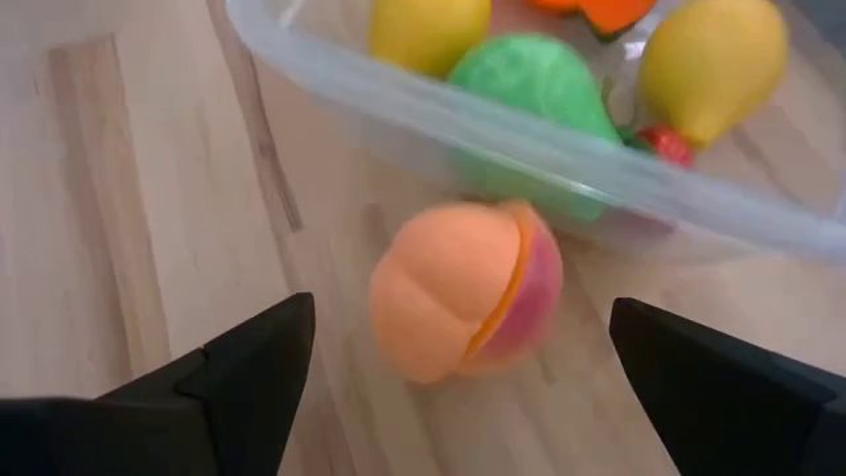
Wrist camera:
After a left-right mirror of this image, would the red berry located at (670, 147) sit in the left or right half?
left
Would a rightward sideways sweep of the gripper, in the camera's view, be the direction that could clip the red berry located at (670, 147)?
yes
